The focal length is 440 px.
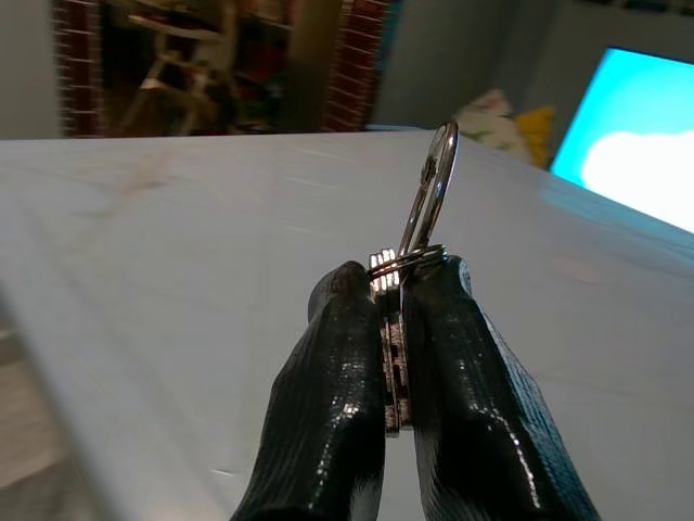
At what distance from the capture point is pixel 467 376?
62mm

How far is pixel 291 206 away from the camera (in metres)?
0.358

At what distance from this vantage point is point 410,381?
0.079 meters

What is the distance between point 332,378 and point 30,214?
0.278m

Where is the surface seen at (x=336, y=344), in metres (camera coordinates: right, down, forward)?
(-0.001, 0.013, 0.066)

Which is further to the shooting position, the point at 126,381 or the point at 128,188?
the point at 128,188

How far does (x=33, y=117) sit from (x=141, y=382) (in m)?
0.883

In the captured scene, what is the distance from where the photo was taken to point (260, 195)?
365 millimetres

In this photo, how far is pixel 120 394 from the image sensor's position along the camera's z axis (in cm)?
16.5

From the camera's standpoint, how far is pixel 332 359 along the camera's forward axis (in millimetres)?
64

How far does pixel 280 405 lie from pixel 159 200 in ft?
0.957

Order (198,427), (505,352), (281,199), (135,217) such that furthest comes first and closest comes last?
(281,199), (135,217), (198,427), (505,352)

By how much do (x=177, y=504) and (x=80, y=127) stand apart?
0.954 meters

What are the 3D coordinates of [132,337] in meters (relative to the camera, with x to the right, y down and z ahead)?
(-0.093, 0.035, 0.191)

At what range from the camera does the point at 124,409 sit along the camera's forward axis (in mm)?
160

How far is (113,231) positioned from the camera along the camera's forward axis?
26.4 centimetres

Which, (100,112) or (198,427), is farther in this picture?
(100,112)

